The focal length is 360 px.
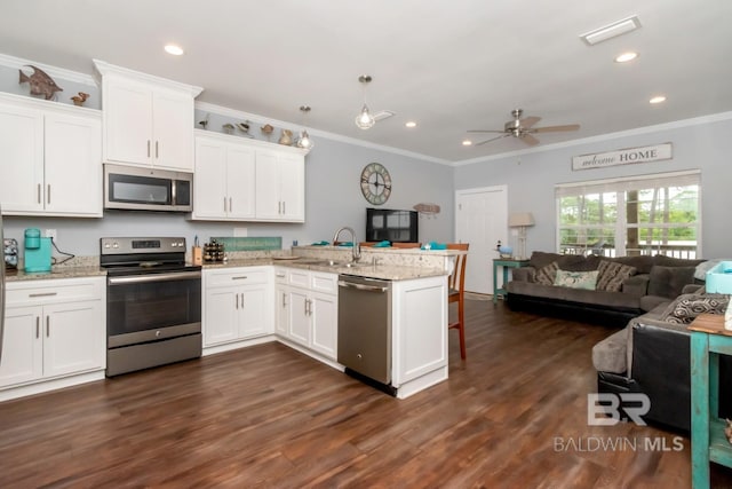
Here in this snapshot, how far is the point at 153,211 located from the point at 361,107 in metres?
2.49

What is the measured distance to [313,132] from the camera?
5.03 m

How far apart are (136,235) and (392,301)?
2772 millimetres

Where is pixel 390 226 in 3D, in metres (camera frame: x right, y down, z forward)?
(0.39, -0.29, 5.70)

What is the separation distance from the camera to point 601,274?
195 inches

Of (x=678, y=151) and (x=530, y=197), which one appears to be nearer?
(x=678, y=151)

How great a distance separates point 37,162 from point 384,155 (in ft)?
14.3

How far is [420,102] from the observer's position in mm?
3980

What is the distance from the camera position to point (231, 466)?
6.05 ft

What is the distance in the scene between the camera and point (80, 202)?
122 inches

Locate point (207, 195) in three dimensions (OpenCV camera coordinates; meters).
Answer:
(-1.68, -0.52, 3.79)

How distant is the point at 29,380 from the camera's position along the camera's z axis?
8.63 feet

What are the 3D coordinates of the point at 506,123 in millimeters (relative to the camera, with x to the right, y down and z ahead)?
(1823, -1577, 4648)

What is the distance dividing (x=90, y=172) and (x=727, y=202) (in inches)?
276

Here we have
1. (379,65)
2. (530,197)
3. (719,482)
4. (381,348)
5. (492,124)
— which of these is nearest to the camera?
(719,482)

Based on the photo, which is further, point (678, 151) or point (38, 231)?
point (678, 151)

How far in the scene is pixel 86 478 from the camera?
1.75 metres

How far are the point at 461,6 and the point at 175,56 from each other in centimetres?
230

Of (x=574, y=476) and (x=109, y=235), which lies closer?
(x=574, y=476)

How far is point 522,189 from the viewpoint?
6.29m

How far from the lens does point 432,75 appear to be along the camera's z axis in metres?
3.29

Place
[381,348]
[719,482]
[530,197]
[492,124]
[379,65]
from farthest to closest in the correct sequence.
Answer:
[530,197] → [492,124] → [379,65] → [381,348] → [719,482]

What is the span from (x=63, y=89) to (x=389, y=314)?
11.6 ft
